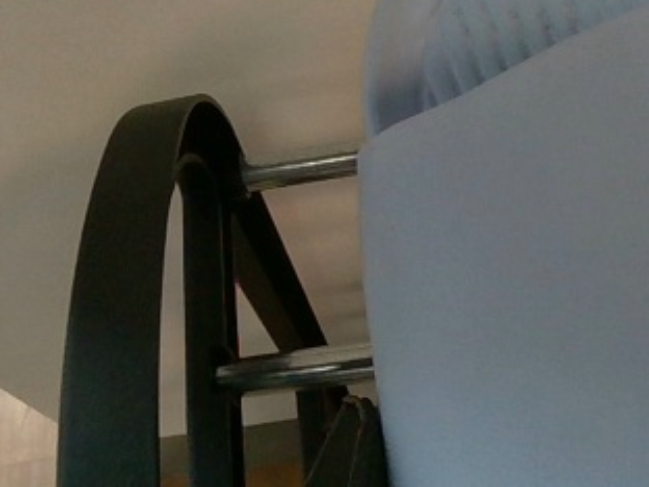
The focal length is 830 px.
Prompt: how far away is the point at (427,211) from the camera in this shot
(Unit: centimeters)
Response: Approximately 9.6 cm.

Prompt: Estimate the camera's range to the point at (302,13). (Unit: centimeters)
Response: It's about 23.6 cm away.

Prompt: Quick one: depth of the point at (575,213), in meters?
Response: It's 0.084 m away.

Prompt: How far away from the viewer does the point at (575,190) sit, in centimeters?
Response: Around 8.6 cm.

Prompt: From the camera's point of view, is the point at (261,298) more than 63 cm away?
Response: no

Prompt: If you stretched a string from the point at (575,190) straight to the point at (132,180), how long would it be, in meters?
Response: Around 0.088 m.

